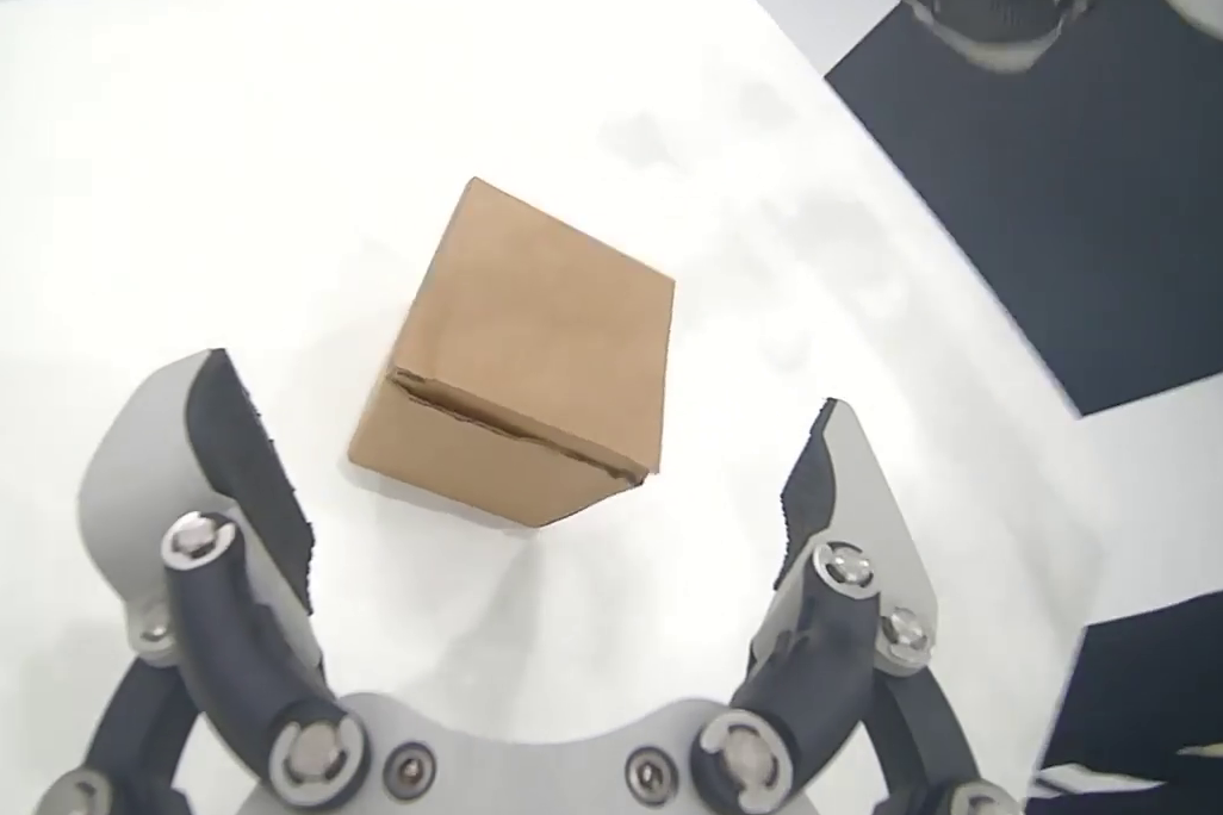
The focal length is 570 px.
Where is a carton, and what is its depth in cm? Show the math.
Pixel: (527, 359)
Endpoints: (406, 316), (661, 432)
Apparent size = √((661 - 406)² + (432 - 316)²) = 280 px
Physical size ≈ 8.0 cm
Distance = focal length × physical size / apparent size = 570 × 8.0 / 280 = 16.3 cm
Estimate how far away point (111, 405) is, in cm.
19.2
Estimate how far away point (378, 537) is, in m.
0.211
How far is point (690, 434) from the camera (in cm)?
28.9
